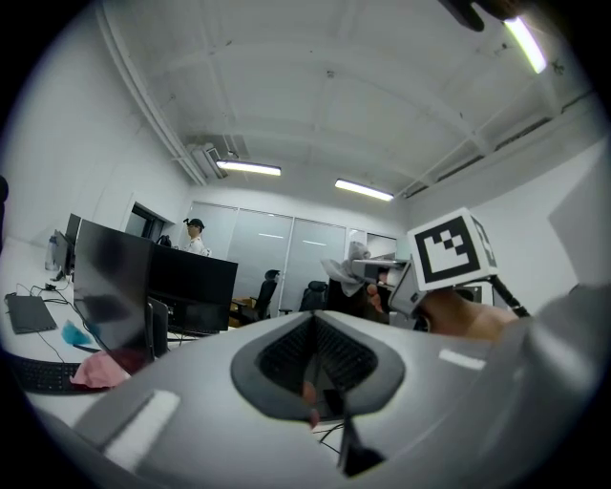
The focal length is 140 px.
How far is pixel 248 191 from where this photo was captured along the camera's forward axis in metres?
2.949

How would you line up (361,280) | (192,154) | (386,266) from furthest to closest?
(192,154)
(361,280)
(386,266)

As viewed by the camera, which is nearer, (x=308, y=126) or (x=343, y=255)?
(x=308, y=126)

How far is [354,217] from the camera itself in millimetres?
3203

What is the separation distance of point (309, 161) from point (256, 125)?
1.389 m

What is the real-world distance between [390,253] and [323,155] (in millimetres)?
2755

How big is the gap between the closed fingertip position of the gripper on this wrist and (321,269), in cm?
277.5

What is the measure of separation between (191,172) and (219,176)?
64.3cm

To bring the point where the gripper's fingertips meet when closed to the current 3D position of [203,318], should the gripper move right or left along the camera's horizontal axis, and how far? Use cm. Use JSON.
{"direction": "left", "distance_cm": 52.9}

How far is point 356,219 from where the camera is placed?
3.200m

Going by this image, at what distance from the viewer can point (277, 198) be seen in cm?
301.1

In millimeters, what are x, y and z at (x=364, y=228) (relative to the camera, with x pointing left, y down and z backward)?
(-1275, -326, -3179)

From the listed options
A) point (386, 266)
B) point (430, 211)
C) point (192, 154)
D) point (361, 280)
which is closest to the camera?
point (386, 266)

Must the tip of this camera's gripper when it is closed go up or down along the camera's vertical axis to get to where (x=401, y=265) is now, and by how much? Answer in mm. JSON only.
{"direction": "up", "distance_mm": 25}

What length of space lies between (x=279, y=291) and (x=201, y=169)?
3.165 meters

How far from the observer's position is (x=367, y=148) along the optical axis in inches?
92.13

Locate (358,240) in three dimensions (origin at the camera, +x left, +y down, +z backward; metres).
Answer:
(-1.103, -0.060, -3.095)

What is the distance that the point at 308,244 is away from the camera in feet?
9.538

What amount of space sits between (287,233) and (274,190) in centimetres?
104.0

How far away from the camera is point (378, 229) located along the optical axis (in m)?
3.235

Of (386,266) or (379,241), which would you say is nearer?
(386,266)

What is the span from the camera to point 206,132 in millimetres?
2036

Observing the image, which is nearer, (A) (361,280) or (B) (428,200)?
(A) (361,280)

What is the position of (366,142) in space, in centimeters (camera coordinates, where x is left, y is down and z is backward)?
(-107.9, -188.8, -228.8)

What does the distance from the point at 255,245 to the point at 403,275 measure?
9.286 feet

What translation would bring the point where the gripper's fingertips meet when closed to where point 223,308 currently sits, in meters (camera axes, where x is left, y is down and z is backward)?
(0.441, 0.285, -0.525)

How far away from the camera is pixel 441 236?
0.354ft
